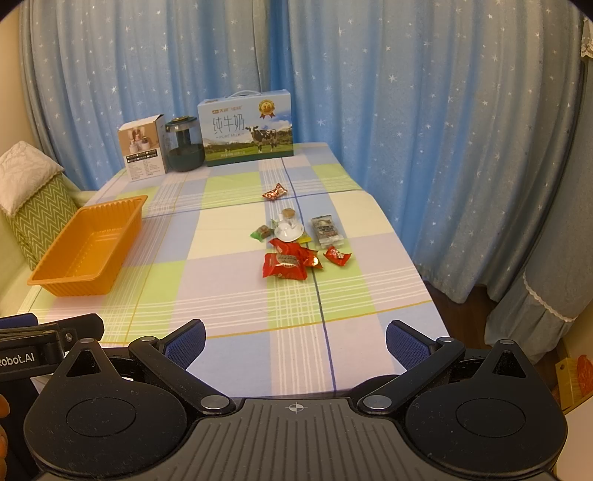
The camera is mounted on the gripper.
(1) If I drew a straight line from the surface at column 280, row 386 to the surface at column 195, row 249, how long would it be in centimetres? Answer in a sentence.
Solution: The surface at column 195, row 249 lies at a distance from the surface at column 280, row 386 of about 31.1 cm.
(2) From the camera, how far is the surface at column 298, row 176 in centimetres? Answer in a sentence.
Solution: The distance from the camera to the surface at column 298, row 176 is 71.0 cm.
(3) Could you tell me how far apart the surface at column 265, row 23 and the surface at column 348, row 110 really are in centimetres? Answer in a sentence.
Solution: The surface at column 265, row 23 and the surface at column 348, row 110 are 43.4 cm apart.
(4) what is distance of the surface at column 348, row 110 to the camera
Give it in centimetres. Answer in a sentence.
Solution: The surface at column 348, row 110 appears at a camera distance of 88.1 cm.
(5) Using depth, how far is the surface at column 298, row 176 from the surface at column 451, row 107 in centimetres? Answer in a sentence.
Solution: The distance from the surface at column 298, row 176 to the surface at column 451, row 107 is 68.9 cm.
(6) what is distance of the surface at column 195, row 249 to the camera
Give it in centimetres. Answer in a sentence.
Solution: Relative to the camera, the surface at column 195, row 249 sits at a depth of 50.0 cm.
(7) quick q: the surface at column 265, row 23 farther from cam than the surface at column 280, row 386?
Solution: yes
(8) Which is farther away in this picture, the surface at column 61, row 228 or the surface at column 451, row 107? Answer in a sentence.
Solution: Comparing how far the surface at column 61, row 228 and the surface at column 451, row 107 are from the camera, the farther is the surface at column 61, row 228.
